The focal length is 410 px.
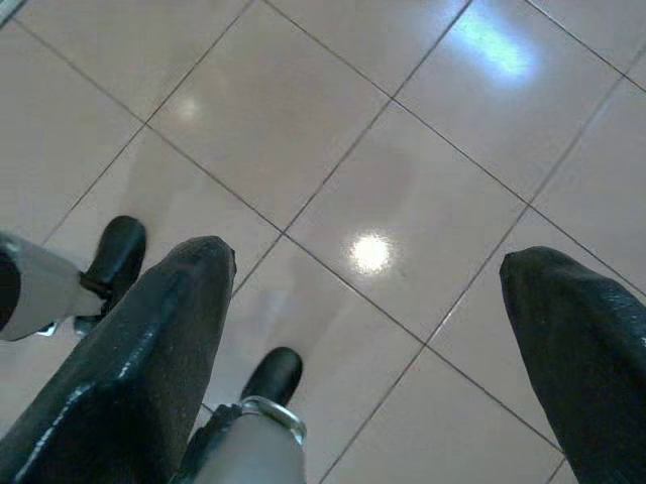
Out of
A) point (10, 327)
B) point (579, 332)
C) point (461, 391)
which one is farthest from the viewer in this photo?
point (461, 391)

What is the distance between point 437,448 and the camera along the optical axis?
65.4 centimetres

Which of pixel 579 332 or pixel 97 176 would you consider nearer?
pixel 579 332

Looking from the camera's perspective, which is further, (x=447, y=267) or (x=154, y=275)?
(x=447, y=267)

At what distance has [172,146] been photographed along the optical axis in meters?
0.68

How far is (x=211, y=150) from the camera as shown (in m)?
0.68

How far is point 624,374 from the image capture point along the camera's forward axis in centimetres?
6.1

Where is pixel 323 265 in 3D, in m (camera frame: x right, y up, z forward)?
(0.000, -0.047, 0.672)

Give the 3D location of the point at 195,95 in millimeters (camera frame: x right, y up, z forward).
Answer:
(-216, 239, 687)

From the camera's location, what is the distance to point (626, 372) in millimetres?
61

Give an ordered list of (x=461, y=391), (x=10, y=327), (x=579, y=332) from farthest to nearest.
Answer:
(x=461, y=391)
(x=10, y=327)
(x=579, y=332)

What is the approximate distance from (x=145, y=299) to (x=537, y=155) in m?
0.79

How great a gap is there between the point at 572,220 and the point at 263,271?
542 millimetres

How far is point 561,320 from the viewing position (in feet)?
0.24

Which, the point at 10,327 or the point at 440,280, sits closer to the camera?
the point at 10,327

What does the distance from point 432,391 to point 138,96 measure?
688 mm

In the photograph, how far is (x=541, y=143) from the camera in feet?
2.37

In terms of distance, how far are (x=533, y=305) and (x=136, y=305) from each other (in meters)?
0.08

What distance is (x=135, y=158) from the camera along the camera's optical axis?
67.5 centimetres

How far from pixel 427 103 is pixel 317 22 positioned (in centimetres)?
24.1

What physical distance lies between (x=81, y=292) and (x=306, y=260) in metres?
0.32

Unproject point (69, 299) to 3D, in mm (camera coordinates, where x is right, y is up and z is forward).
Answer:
(-289, -71, 463)

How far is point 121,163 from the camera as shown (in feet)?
2.21
